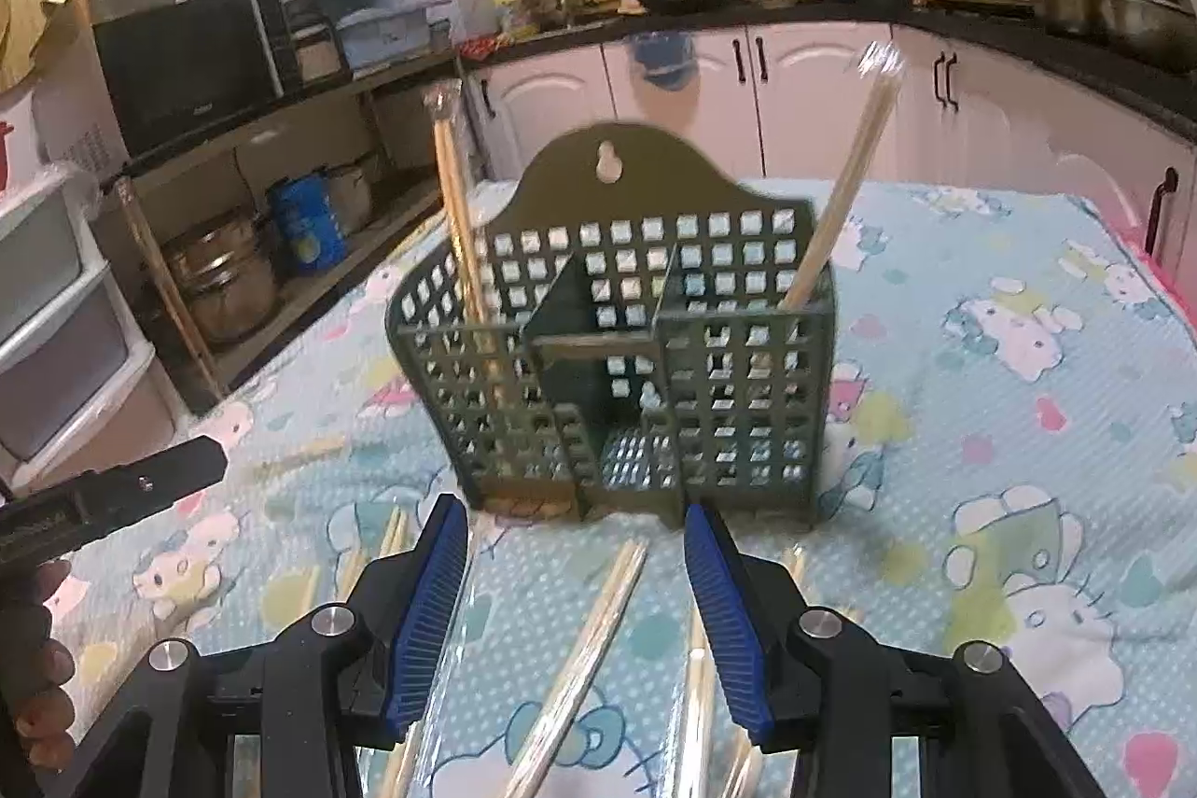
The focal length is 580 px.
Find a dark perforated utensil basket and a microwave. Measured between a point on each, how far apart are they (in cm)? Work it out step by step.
Dark perforated utensil basket: at (671, 332), depth ≈ 19.9 cm
Microwave: at (147, 79), depth ≈ 64.7 cm
Gap in the image plane ≈ 86.5 cm
Depth gap = 64.7 - 19.9 = 44.8 cm
Total distance = √(gap in the image plane² + depth gap²) = √(86.5² + 44.8²) = 97.4 cm
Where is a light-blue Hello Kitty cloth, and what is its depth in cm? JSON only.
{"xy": [1044, 471], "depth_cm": 20.9}
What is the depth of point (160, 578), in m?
0.274
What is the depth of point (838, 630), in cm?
7.2
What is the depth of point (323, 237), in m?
1.075
